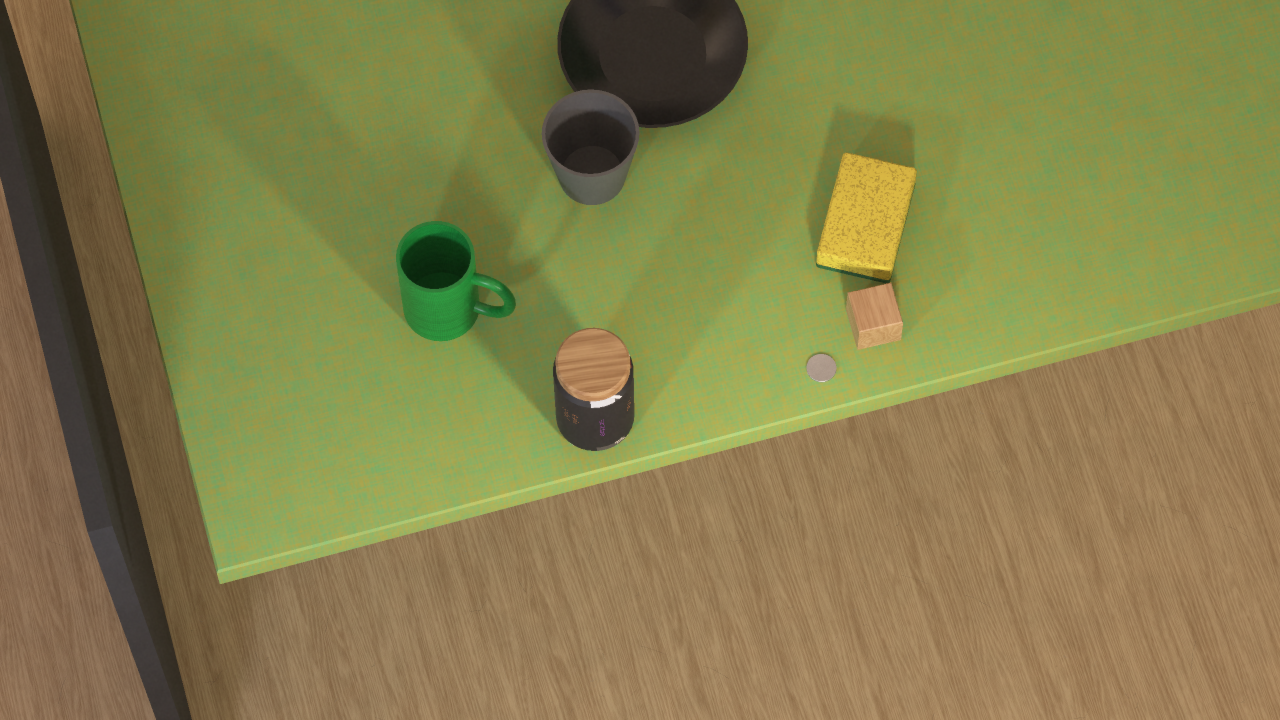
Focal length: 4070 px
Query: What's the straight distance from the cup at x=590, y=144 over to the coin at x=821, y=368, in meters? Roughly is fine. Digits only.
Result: 0.3
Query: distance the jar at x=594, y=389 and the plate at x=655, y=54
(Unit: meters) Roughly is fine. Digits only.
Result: 0.4
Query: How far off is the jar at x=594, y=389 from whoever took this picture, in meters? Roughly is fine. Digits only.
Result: 3.3
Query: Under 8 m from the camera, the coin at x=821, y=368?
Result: Yes.
